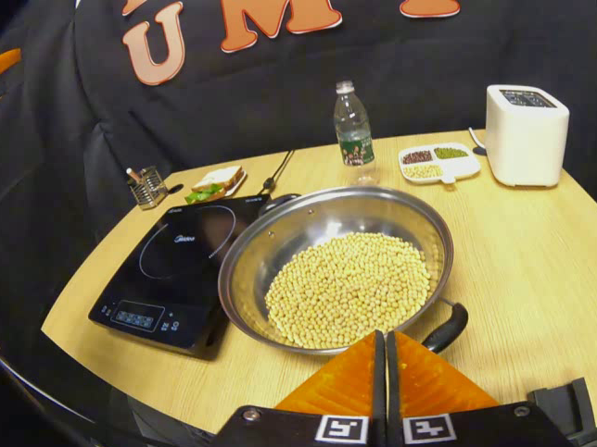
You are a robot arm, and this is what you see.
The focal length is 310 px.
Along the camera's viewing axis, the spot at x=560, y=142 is thirty-one centimetres out.
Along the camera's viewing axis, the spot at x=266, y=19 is sixty centimetres out.
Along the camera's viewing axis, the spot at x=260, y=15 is sixty centimetres out.
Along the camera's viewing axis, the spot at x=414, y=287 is thirty centimetres out.
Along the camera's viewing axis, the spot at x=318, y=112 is seventy-six centimetres out.
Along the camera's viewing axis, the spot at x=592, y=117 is forty-eight centimetres out.
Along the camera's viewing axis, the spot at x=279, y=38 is sixty-four centimetres out.
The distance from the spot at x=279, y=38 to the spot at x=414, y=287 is seventy-four centimetres.
